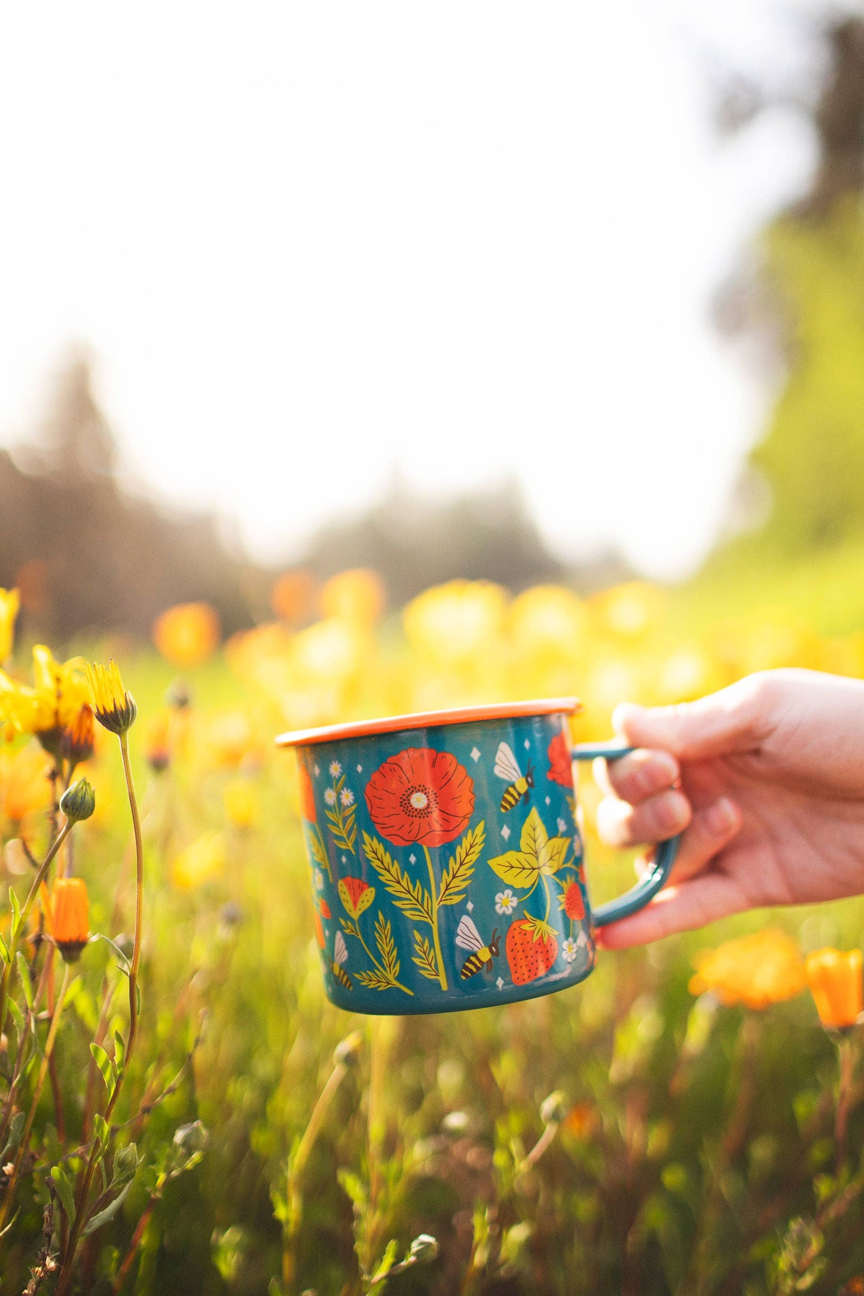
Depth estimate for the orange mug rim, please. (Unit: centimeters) 29.3 cm
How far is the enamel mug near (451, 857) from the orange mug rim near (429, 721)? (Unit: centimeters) 4.0 cm
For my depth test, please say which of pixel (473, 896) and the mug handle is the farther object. the mug handle
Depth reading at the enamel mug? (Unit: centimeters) 29.7 cm
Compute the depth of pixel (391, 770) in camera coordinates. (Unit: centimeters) 29.7 cm
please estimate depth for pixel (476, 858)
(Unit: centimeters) 29.9 cm
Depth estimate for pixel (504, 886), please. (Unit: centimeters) 30.2 cm
